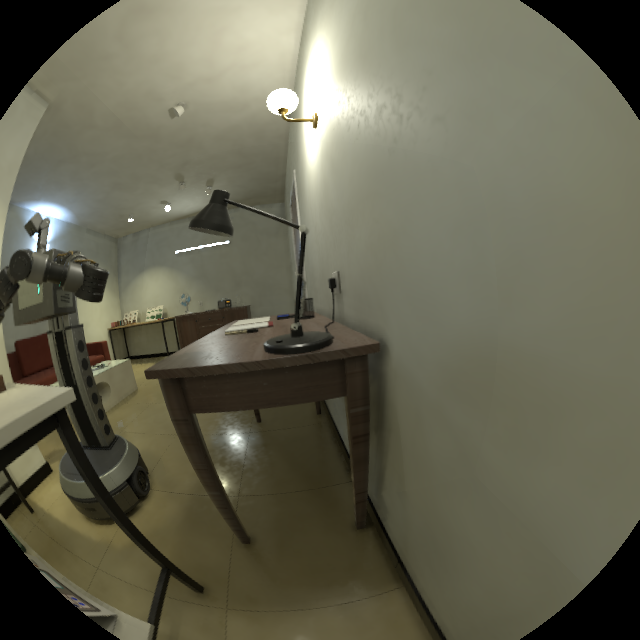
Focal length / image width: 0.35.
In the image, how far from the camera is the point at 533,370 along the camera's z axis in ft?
0.467

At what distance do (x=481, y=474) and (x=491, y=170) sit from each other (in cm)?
36.0

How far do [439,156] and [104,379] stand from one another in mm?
2871

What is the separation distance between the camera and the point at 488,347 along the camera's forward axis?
0.205 meters

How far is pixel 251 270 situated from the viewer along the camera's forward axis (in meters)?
4.068

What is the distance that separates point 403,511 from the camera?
410 mm

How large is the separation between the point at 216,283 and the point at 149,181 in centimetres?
228.0

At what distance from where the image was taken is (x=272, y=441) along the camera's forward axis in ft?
4.185

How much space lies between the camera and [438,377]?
306mm

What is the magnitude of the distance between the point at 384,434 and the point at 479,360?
40.8 centimetres

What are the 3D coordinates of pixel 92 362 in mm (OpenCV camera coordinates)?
(-3104, 580, 1945)

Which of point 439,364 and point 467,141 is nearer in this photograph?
point 467,141

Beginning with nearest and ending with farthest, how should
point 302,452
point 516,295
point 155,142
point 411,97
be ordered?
point 516,295, point 411,97, point 302,452, point 155,142

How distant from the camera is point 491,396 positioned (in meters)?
0.198

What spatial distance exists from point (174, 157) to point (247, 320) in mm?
2360

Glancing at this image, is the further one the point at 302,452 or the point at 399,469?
the point at 302,452

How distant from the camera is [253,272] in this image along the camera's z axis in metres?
4.078

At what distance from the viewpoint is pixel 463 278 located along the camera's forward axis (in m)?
0.234

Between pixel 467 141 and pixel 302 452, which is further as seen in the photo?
pixel 302 452

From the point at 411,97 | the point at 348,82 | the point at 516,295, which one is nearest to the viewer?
the point at 516,295

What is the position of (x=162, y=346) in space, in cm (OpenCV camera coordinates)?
(-325.2, 54.7, 389.1)

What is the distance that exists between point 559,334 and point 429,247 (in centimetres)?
21.7

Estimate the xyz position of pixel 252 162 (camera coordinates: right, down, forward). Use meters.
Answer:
(-0.897, -2.094, 2.424)
